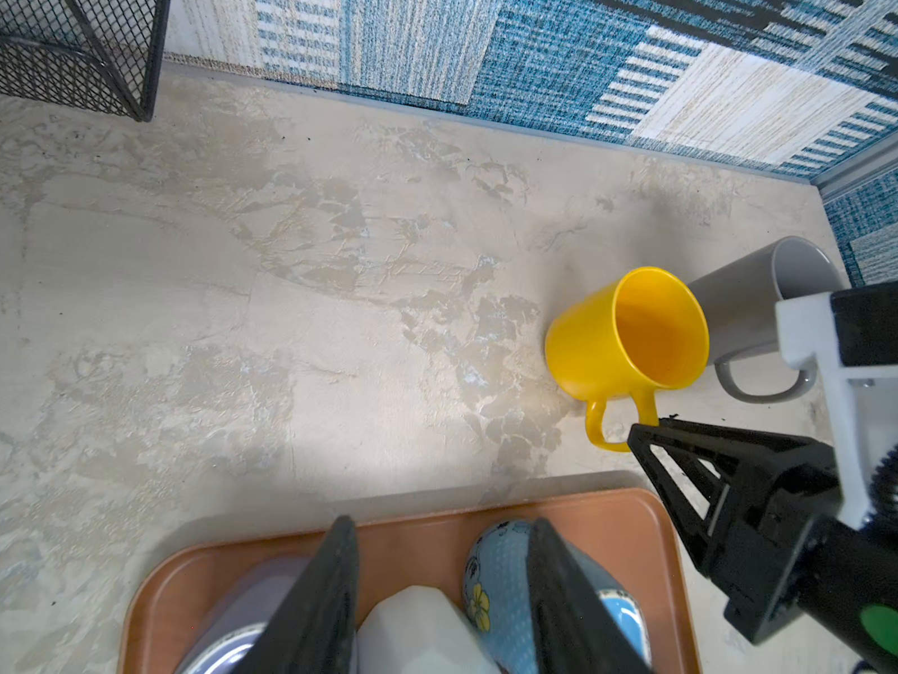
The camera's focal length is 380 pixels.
### Laying a cloth over one half of the frame, right or left, which half leaves the mug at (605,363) uncovered?
[A] right
[B] left
[B] left

### If this photo were printed as a transparency, would the mug appear on the left or right when viewed face-down?
[A] left
[B] right
[A] left

